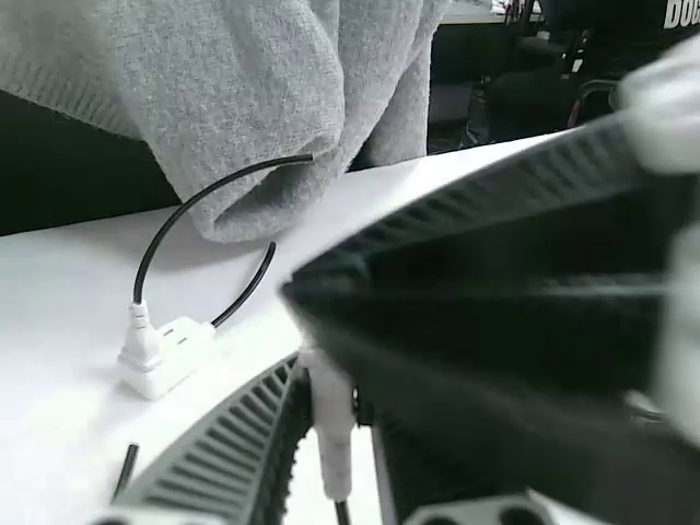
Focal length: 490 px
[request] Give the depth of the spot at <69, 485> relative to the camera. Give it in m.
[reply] 0.240m
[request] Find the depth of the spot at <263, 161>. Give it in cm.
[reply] 34.0cm
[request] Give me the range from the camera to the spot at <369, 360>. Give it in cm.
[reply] 6.6cm
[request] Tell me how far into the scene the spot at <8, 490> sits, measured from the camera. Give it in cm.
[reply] 23.6cm
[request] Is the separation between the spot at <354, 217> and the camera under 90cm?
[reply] yes
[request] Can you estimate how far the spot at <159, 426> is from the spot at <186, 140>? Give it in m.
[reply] 0.184m
